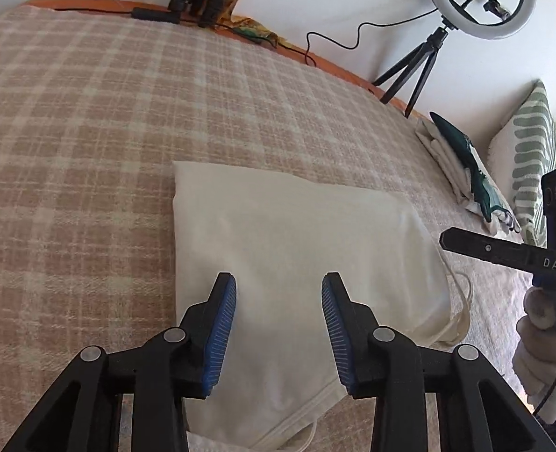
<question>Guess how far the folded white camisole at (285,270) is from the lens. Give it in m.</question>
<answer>0.151</answer>
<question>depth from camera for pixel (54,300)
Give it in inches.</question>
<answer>4.0</answer>
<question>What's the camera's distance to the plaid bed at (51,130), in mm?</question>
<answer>140</answer>
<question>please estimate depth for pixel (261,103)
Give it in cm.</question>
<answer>26.4</answer>
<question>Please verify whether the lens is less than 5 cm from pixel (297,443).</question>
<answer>no</answer>
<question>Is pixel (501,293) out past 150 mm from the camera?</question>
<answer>yes</answer>
